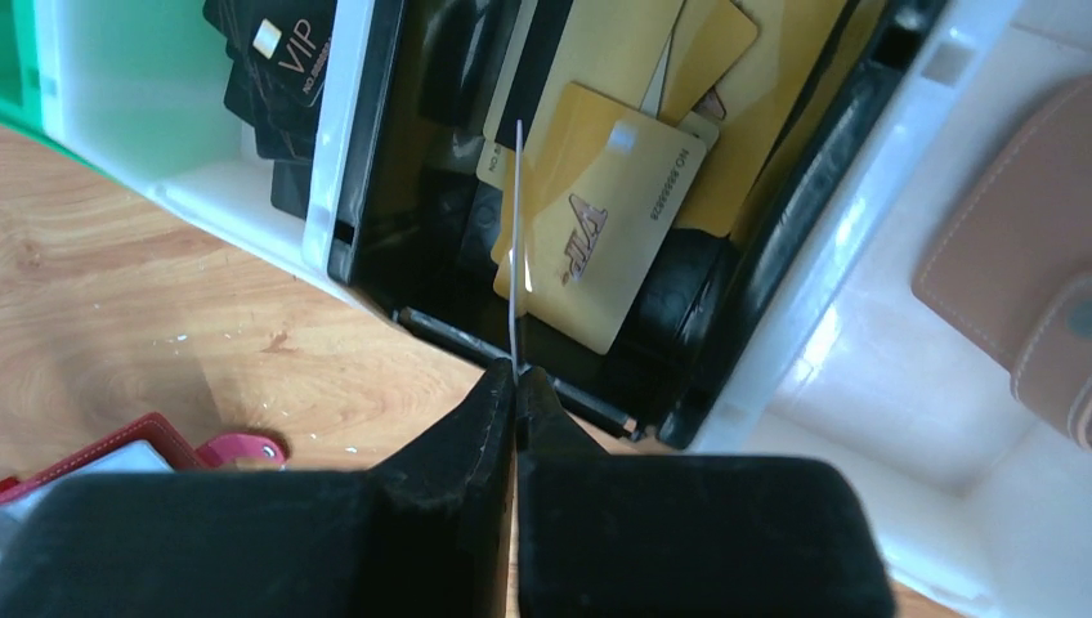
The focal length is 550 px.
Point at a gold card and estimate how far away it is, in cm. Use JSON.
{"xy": [608, 179], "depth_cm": 19.0}
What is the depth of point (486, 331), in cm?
20.6
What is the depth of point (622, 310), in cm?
20.3
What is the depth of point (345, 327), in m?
0.28
